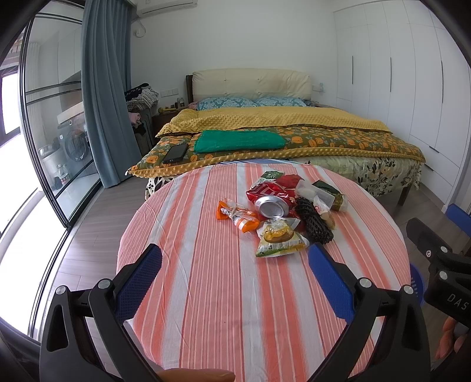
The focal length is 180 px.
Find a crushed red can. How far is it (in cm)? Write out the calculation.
Position in the image: (272, 202)
Endpoints: (255, 207), (289, 207)
Span in the image = 289 - 255 = 34 px
Real span: about 6.4 cm
Distance from the camera = focal length * real span / span in the image = 180 * 6.4 / 34 = 33.9 cm
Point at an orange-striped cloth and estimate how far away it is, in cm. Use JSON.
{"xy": [212, 293], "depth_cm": 24.8}
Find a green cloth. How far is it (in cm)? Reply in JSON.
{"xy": [240, 141], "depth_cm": 63.1}
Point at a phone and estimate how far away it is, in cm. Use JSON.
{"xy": [175, 153], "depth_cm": 64.1}
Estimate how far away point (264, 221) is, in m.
0.338
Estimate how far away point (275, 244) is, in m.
0.288
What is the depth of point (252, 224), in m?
0.334
